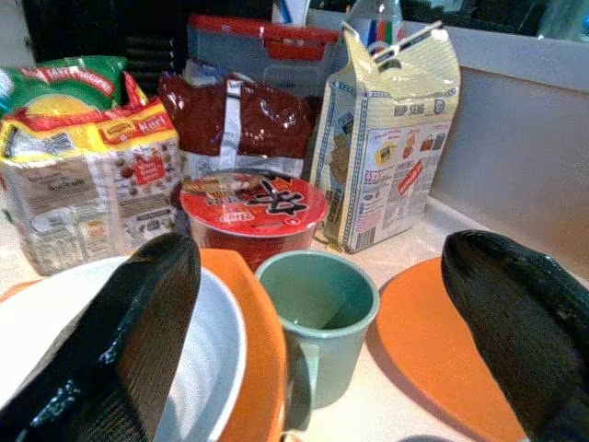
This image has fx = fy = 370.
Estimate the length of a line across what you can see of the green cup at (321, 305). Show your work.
Actual span ≈ 10.6 cm
Edge pixels: (311, 251), (340, 398)
Apparent span = √((340 − 311)² + (398 − 251)²) = 150 px
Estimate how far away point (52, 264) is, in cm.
33.3
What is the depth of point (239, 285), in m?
0.236
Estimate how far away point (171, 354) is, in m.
0.080
